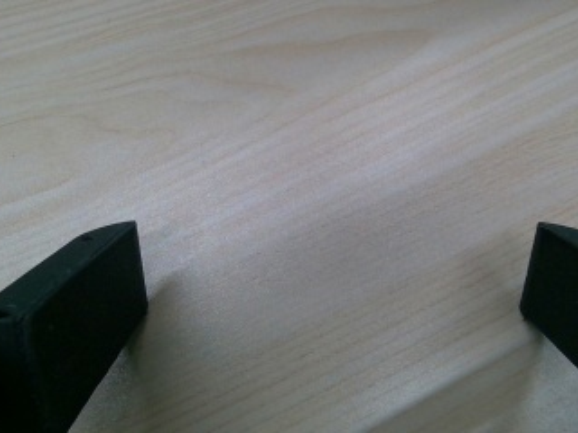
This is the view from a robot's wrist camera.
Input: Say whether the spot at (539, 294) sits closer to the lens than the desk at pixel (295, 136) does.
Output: yes
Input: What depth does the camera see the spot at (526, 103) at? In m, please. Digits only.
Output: 0.170
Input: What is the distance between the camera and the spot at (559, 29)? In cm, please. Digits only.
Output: 18.6
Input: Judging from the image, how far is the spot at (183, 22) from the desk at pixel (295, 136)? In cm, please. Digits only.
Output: 8.6
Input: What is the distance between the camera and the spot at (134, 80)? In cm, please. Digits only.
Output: 17.8
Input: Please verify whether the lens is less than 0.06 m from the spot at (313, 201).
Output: no
